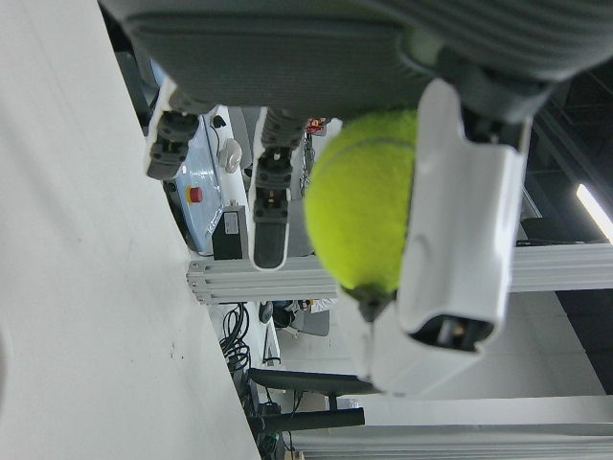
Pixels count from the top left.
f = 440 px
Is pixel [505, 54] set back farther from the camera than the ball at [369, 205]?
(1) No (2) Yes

1

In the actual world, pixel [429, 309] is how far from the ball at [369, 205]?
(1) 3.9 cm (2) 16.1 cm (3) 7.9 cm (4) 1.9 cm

1

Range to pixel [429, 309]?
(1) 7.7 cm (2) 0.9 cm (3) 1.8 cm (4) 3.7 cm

1

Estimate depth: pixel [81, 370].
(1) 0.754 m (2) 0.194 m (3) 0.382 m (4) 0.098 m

3

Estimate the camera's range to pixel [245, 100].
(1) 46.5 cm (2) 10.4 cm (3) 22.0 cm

2

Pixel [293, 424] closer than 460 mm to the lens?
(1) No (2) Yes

1

